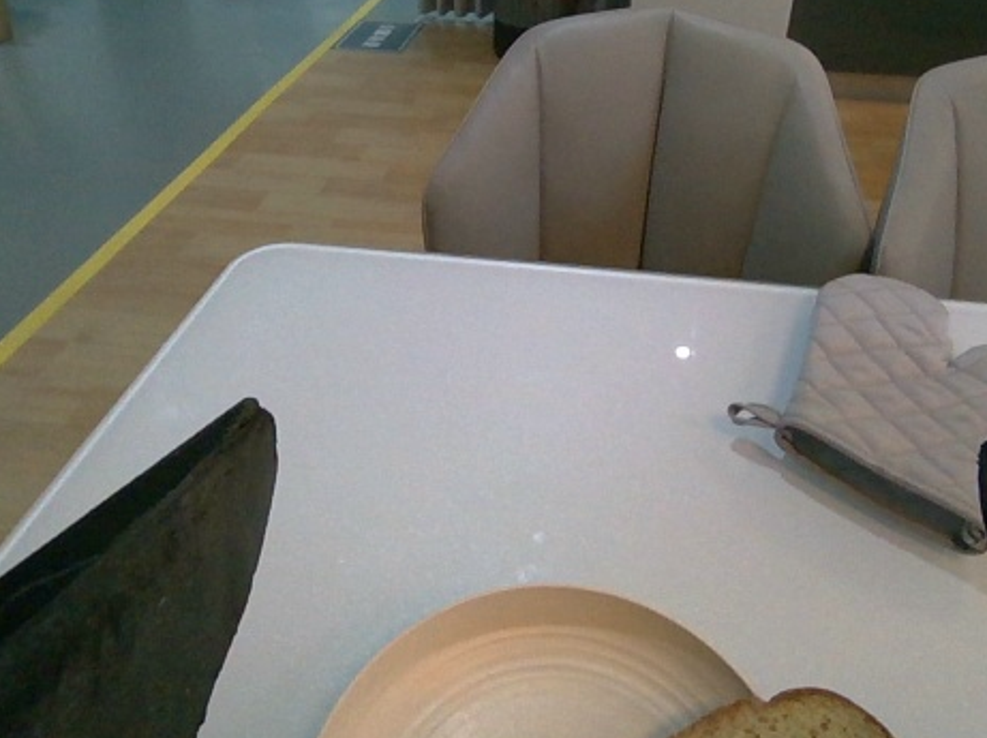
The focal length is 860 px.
Is the bread at (806,724) sitting left or right of the fingertips?
a: left b: right
Answer:
b
Is the plate at (529,670) sitting left or right of the fingertips?
a: right b: left
Answer:
b
Up-down offset from the TCP line to the bread at (806,724), per the wrist camera?
a: down 303 mm b: up 303 mm
Answer:
a
Up or down in the image to point at the plate at (529,670)?
a: down b: up
Answer:
a
What distance along the pointing axis separates the jaws from the bread at (806,724)?
a: 147 mm b: 225 mm c: 63 mm d: 96 mm
Answer:
a
